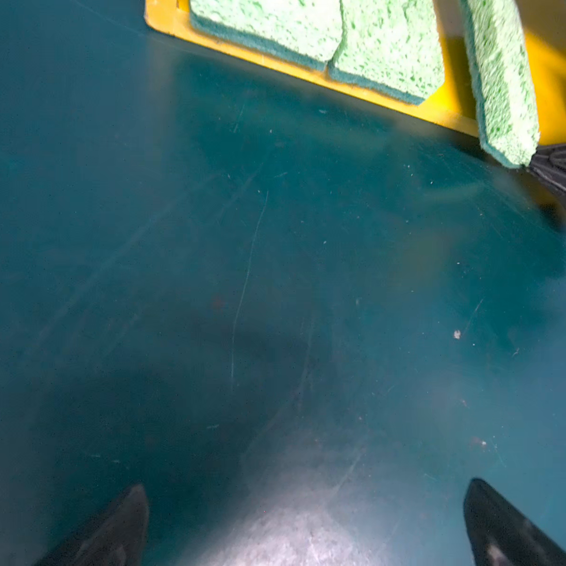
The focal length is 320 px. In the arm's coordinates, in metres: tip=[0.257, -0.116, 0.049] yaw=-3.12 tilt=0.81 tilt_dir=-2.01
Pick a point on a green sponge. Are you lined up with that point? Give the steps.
Green sponge: pixel (495, 38)
Spot straight below the gripper: (258, 460)
Error right in the image: about 0.139 m
Error up in the image: about 0.232 m
Image right, in the arm's axes = (cos(yaw), sin(yaw)) = (cos(-3.12), sin(-3.12)) = (-1.000, -0.022)
Image up, in the arm's axes = (-sin(yaw), cos(yaw)) = (0.022, -1.000)
Move = error right * image right + error up * image up = 0.139 * (-1.000, -0.022) + 0.232 * (0.022, -1.000) = (-0.134, -0.235) m
Goal = tip + move = (0.257, -0.116) + (-0.134, -0.235) = (0.123, -0.351) m
Distance to move = sqrt((-0.134)^2 + (-0.235)^2) = 0.271 m
Lined up (within 0.02 m)? 0.271 >= 0.02, so no
